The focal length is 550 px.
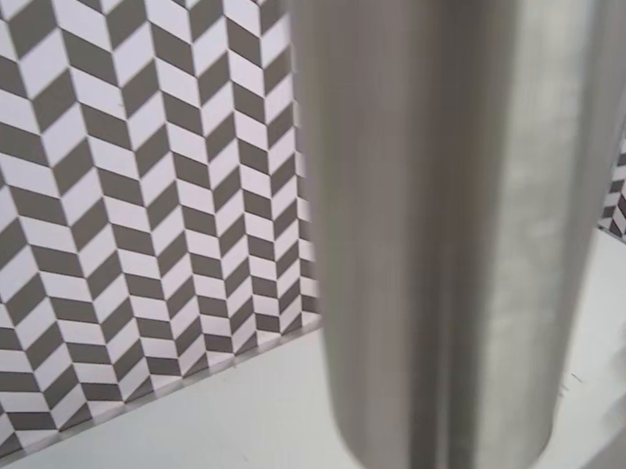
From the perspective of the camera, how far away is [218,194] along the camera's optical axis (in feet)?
1.519

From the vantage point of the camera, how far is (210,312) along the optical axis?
507 mm

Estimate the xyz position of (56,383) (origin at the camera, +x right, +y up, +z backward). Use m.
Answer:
(-0.198, -0.114, -0.461)

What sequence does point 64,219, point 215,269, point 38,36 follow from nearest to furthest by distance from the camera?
point 38,36 < point 64,219 < point 215,269

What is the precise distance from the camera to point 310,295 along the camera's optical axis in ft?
1.856

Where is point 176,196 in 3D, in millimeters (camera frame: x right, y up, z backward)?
(-99, 24, -445)

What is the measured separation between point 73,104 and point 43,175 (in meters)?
0.048

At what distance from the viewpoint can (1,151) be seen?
14.76 inches

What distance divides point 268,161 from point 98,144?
0.424ft

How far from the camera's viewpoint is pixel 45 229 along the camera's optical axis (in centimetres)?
40.7

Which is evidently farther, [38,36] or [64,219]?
[64,219]

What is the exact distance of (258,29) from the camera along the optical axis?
421 millimetres

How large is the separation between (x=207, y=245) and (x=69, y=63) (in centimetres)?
16.2

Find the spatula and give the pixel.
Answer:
[455, 196]

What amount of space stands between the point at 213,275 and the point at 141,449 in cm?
14.3

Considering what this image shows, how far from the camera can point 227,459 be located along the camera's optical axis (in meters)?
0.435

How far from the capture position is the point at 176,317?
0.492 meters
